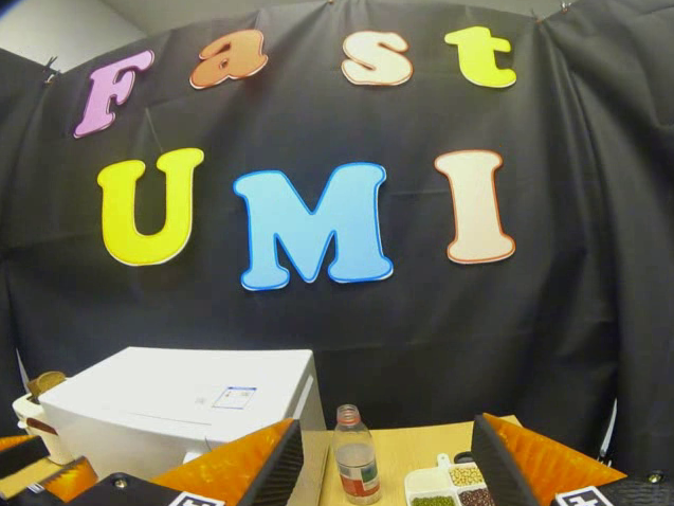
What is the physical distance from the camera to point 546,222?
724 mm

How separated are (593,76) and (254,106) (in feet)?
2.991

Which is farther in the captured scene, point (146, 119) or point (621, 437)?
point (146, 119)

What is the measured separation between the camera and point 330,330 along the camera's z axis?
74.3cm

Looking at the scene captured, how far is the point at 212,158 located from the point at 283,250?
32.5 cm

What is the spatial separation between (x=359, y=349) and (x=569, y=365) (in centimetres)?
52.0

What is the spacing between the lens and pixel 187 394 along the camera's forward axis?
0.391m

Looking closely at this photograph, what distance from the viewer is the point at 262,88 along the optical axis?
78.5 centimetres

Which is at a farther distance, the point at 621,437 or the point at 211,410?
the point at 621,437

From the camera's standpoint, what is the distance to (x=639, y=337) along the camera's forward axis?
0.482 m

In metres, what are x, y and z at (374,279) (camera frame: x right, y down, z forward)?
(0.082, 0.068, 0.745)

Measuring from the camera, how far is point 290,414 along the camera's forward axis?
36.5 cm

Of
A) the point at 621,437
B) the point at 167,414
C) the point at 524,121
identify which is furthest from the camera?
the point at 524,121

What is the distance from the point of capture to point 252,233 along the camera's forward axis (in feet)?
2.506

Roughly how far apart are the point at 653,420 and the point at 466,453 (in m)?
0.453

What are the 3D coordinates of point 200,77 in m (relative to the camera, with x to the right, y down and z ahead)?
(-0.406, -0.570, 0.793)

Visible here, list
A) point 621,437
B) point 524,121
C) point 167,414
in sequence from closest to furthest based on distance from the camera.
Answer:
point 167,414
point 621,437
point 524,121

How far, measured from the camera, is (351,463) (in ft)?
1.246

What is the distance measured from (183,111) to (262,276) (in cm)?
56.6

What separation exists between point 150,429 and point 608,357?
0.908m

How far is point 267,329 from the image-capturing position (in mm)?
751

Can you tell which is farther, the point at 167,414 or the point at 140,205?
the point at 140,205

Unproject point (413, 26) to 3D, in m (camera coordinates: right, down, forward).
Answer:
(0.193, -0.787, 0.792)
